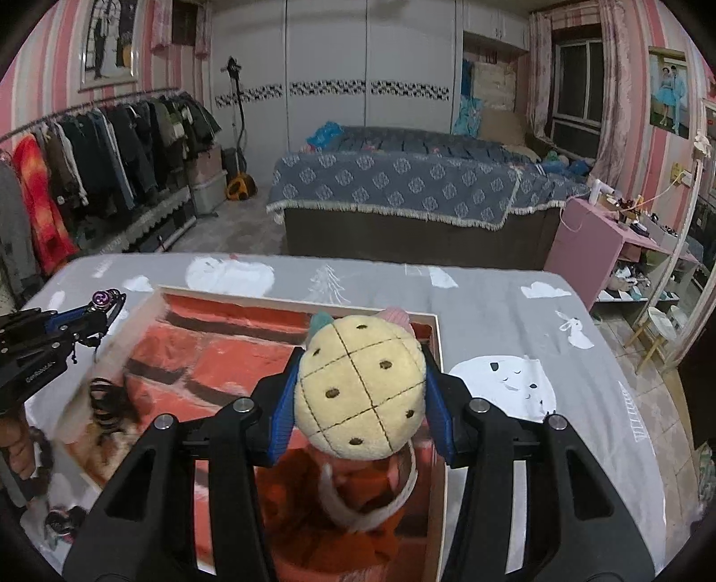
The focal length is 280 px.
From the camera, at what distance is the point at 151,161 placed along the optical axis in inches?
53.89

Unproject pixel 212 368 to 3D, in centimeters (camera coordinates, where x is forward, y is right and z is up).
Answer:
(23.1, -14.0, -8.0)

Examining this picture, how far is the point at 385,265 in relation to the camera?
373 mm

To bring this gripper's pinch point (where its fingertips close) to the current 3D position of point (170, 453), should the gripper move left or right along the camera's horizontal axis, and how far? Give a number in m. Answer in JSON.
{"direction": "left", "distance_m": 0.048}

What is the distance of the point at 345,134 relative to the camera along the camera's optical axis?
8.031 ft

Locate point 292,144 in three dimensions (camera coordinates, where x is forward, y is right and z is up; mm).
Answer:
(2958, -777, 1686)

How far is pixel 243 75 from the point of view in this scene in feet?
7.85

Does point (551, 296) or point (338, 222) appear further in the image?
point (338, 222)

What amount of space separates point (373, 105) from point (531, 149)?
6.154 ft

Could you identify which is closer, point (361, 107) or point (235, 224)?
point (235, 224)

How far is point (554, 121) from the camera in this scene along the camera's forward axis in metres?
2.13

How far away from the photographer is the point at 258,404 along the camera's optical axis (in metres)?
0.07

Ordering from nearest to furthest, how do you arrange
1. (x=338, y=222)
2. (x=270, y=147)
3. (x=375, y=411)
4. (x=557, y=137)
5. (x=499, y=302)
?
1. (x=375, y=411)
2. (x=499, y=302)
3. (x=338, y=222)
4. (x=557, y=137)
5. (x=270, y=147)

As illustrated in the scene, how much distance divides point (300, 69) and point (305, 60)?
12.7 cm

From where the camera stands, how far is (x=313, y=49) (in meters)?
2.25

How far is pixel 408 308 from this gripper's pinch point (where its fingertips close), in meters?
0.18

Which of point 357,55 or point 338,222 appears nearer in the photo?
point 338,222

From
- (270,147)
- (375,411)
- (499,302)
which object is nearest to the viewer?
(375,411)

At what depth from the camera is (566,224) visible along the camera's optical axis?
4.089 ft

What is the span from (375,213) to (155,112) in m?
1.82

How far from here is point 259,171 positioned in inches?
123.22

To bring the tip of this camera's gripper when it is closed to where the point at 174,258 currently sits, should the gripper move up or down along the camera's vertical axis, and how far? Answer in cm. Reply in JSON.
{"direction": "up", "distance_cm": 8.2}

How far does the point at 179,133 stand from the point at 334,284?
215.0 centimetres

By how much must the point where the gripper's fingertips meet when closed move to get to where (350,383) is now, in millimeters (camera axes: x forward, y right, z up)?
(-38, -4, 3)

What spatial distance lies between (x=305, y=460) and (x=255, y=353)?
0.12 m

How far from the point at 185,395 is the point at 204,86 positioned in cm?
379.5

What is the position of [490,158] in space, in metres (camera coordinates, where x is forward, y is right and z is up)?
(2.037, 1.158, 1.102)
